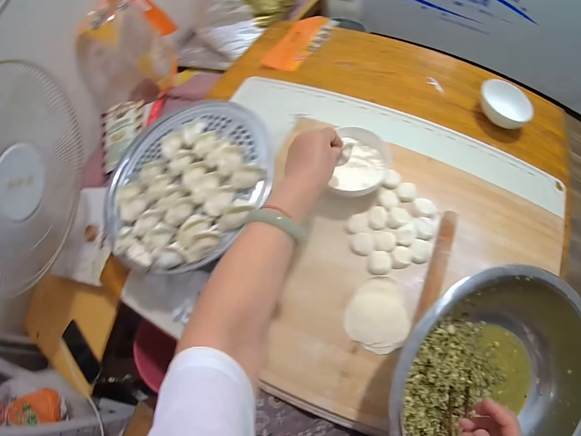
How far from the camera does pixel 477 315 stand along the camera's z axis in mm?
395

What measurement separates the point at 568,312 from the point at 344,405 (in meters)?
0.372

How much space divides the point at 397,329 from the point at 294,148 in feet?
1.013

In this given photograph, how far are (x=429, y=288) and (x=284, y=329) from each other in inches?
9.42

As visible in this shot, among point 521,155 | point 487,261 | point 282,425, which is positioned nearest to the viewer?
point 282,425

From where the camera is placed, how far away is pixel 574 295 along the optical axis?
0.941 feet

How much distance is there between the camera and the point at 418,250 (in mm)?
469

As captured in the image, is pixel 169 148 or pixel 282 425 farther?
pixel 169 148

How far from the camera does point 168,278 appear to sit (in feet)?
1.769

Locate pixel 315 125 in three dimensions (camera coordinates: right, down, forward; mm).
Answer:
(49, -191, 614)

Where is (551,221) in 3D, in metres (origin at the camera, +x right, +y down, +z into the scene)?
(0.517, -0.005, 0.449)

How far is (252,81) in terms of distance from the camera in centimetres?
71.2

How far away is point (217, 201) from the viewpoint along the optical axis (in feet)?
1.431

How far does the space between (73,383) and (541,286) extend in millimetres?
1032

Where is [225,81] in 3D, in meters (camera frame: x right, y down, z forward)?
(-0.179, -0.363, 0.752)

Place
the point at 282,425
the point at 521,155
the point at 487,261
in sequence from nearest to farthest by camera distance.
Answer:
the point at 282,425, the point at 487,261, the point at 521,155

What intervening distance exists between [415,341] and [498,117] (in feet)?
1.660

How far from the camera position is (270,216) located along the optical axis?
1.107 ft

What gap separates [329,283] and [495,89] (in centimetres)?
73.3

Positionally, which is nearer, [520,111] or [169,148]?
[169,148]

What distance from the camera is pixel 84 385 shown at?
1.878 ft

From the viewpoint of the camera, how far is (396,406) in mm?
300
